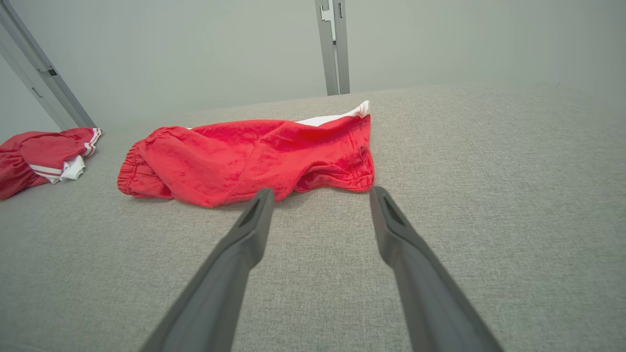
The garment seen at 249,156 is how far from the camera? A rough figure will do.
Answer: 27 cm
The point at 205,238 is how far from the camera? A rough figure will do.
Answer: 24 cm
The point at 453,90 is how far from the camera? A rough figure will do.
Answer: 42 cm
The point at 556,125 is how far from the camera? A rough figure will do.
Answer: 30 cm
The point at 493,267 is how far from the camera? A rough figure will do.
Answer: 18 cm
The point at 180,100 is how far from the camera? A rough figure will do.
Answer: 87 cm
